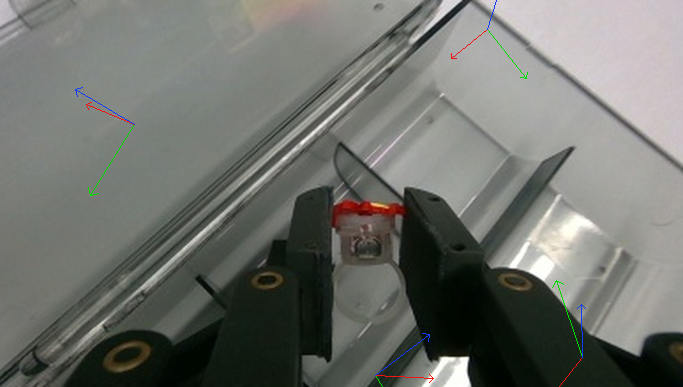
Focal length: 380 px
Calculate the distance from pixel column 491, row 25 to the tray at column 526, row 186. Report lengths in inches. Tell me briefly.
approx 2.5 in

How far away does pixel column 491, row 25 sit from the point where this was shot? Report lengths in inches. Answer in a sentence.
The camera is 4.9 in from pixel column 491, row 25.

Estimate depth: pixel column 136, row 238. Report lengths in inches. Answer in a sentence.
The camera is 5.2 in from pixel column 136, row 238.

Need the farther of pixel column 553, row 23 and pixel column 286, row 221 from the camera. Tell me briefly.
Pixel column 553, row 23, I'd say.

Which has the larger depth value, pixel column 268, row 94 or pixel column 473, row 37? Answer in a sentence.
Pixel column 268, row 94 sits farther back.

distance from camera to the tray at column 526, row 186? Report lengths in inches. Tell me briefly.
Close to 6.0 in.

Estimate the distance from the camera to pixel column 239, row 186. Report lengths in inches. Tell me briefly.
3.9 in from the camera.

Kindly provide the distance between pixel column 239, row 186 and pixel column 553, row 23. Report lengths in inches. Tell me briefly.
About 7.0 in, straight-line.

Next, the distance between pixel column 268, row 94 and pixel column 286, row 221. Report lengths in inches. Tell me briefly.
Best guess: 2.1 in.

